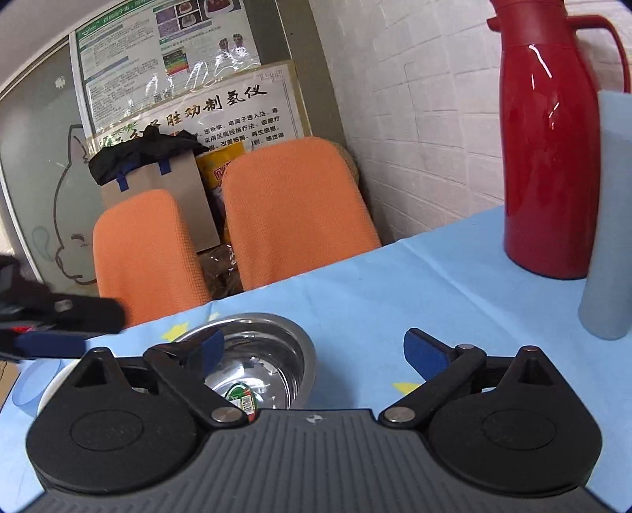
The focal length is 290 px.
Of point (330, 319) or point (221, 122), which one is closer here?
point (330, 319)

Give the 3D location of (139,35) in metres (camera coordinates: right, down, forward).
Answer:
(-0.758, -0.947, 0.816)

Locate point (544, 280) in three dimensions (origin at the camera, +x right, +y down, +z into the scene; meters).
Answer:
(0.228, 0.024, 0.230)

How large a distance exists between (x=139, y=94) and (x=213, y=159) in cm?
47.6

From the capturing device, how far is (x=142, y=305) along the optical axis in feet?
2.42

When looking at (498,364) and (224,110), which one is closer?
(498,364)

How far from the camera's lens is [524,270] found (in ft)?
0.83

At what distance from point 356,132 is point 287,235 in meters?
0.53

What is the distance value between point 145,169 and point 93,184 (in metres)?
0.44

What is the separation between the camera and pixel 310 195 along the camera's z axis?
78.1cm

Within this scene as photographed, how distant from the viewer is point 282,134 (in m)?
1.15

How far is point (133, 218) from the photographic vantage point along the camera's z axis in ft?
2.32

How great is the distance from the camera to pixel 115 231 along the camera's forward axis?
27.88 inches

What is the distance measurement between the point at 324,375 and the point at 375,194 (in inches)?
36.56

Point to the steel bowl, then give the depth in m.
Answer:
(260, 355), 0.210 m

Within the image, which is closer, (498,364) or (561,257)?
(498,364)

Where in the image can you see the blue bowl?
(27, 390)

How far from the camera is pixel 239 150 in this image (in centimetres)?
110.4

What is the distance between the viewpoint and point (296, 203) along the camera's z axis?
77.8 centimetres
